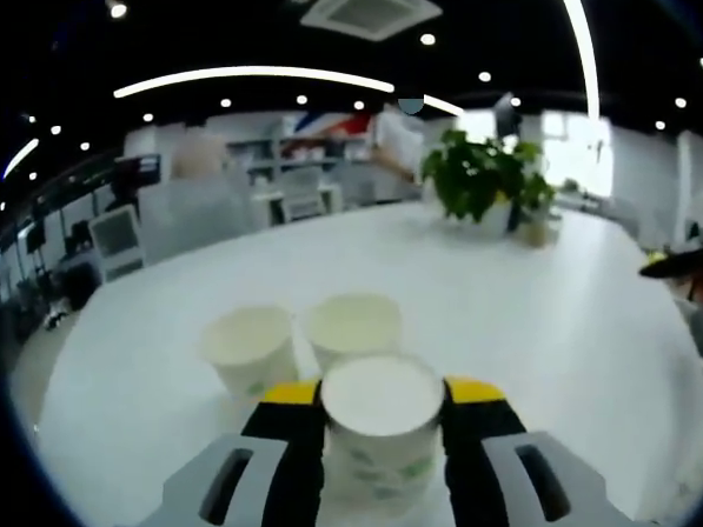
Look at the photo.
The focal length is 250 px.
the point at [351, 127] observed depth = 5296 millimetres
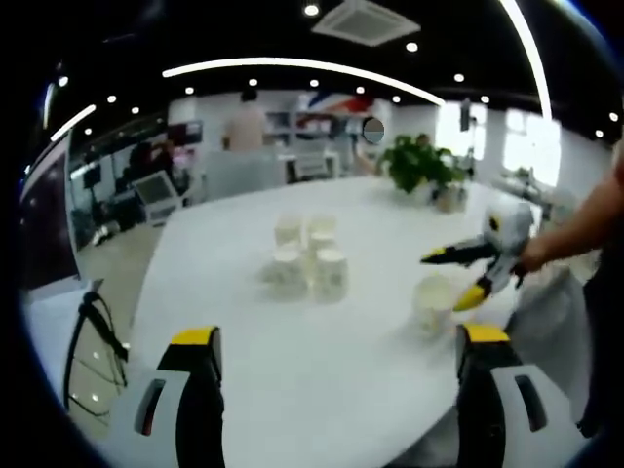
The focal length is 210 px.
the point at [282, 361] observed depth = 254 millimetres
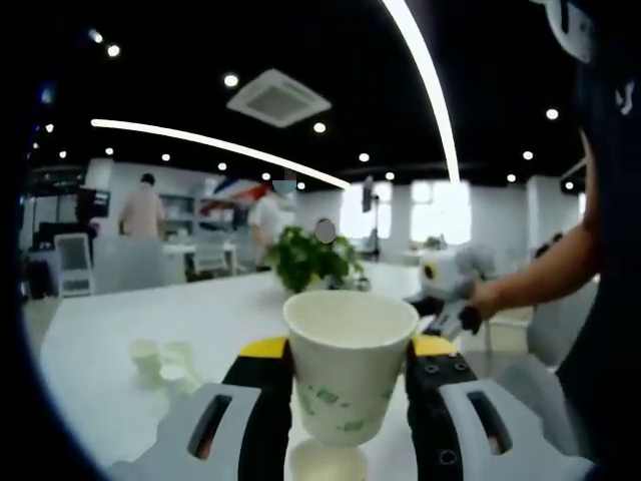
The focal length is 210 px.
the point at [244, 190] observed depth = 5460 millimetres
